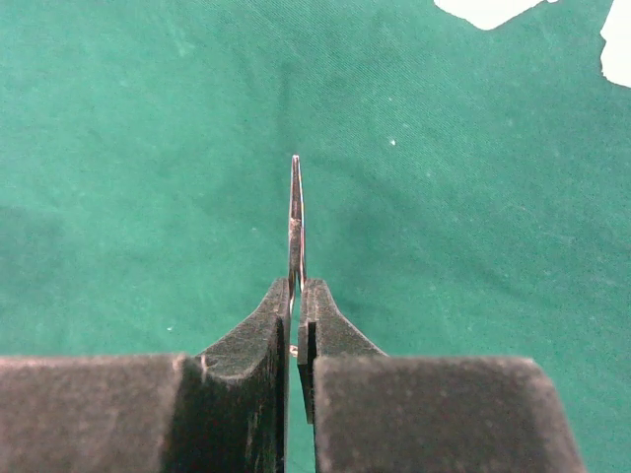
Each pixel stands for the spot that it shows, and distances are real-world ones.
Can you measure pixel <356, 153> to pixel <169, 96>?
The distance of pixel <356, 153> from pixel <169, 96> is about 9.1cm.
Along the viewing direction, how far away is pixel <169, 96>?
Pixel <169, 96> appears at a camera distance of 17.9cm.
Give me the direct distance from pixel <420, 62> to pixel <85, 192>.
In the real scene, pixel <420, 62> and pixel <85, 192> are separated by 18.0cm, point to point.
